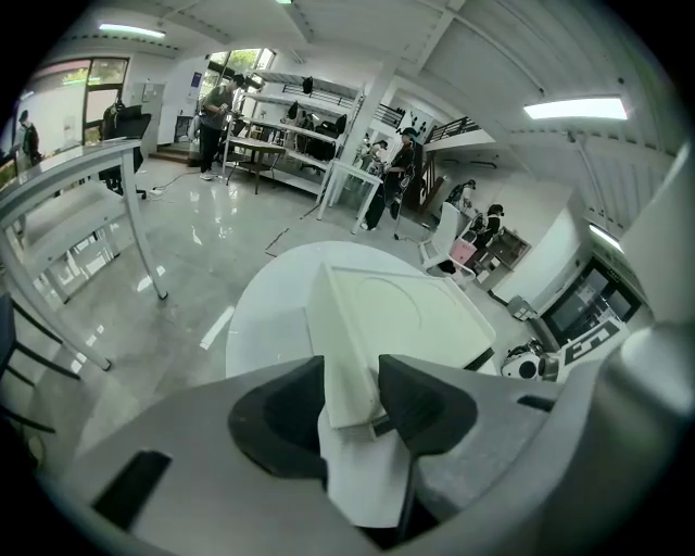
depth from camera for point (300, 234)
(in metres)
1.68

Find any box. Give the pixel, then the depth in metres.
(408, 316), 0.17 m

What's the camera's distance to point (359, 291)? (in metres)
0.16

